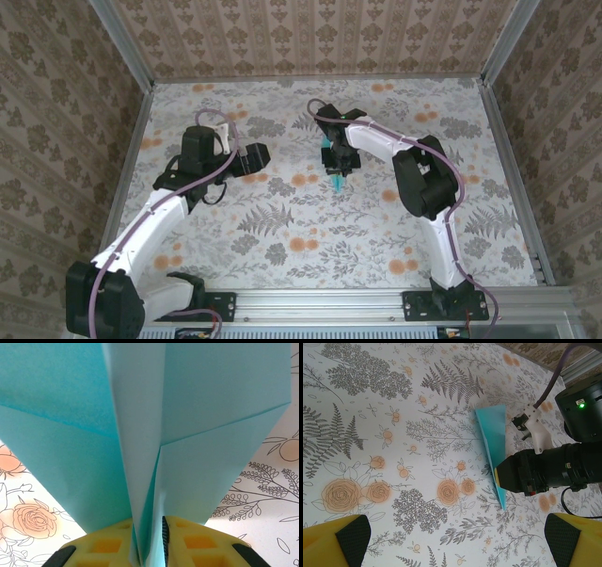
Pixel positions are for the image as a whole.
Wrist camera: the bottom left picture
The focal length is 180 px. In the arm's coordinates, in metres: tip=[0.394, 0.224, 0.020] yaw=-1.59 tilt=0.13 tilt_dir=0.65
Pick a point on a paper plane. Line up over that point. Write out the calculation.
Paper plane: at (200, 413)
Where the gripper would land: (153, 524)
Offset right in the image ≈ 0.021 m
Offset up in the image ≈ 0.055 m
Image right, in the arm's axes = (cos(yaw), sin(yaw)) = (cos(-1.59), sin(-1.59)) = (-0.019, -1.000)
Image up, in the arm's axes = (-sin(yaw), cos(yaw)) = (1.000, -0.019)
Move = offset right * image right + offset up * image up = 0.021 * (-0.019, -1.000) + 0.055 * (1.000, -0.019) = (0.055, -0.022) m
Goal = tip + move = (0.394, 0.224) + (0.055, -0.022) = (0.449, 0.202) m
Length of the move = sqrt(0.055^2 + (-0.022)^2) = 0.059 m
Lined up before moving (within 0.02 m)? 0.059 >= 0.02, so no
